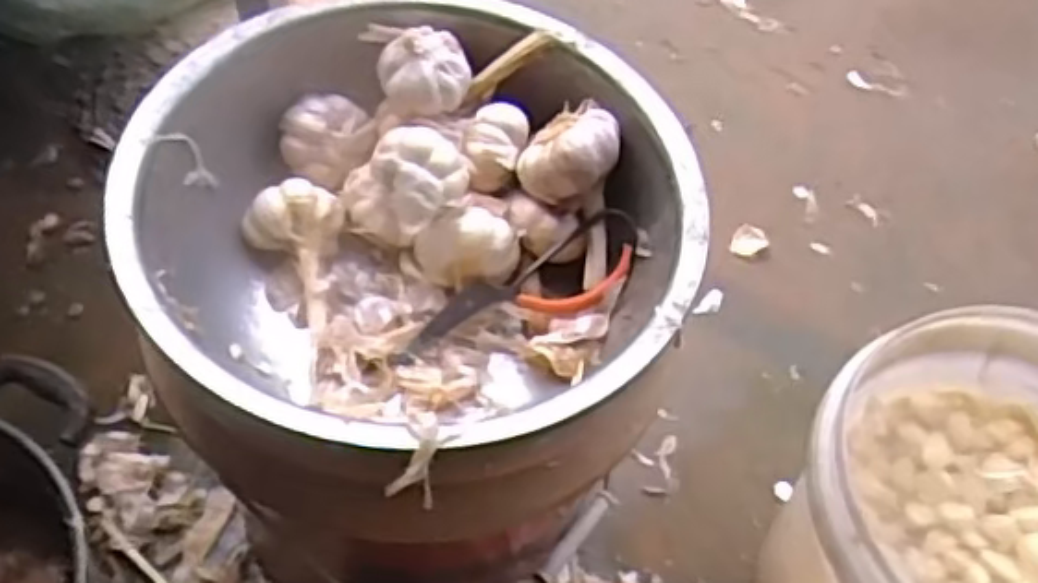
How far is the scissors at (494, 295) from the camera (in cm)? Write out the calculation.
Opposite edges: (398, 354), (639, 239)
Physical size across the view ≈ 15.8 cm
Apparent size = sqrt((639 - 398)^2 + (354 - 239)^2) = 267 px
Focal length ≈ 1050 px
Depth = focal length * physical size / apparent size = 1050 * 15.8 / 267 = 62.1 cm
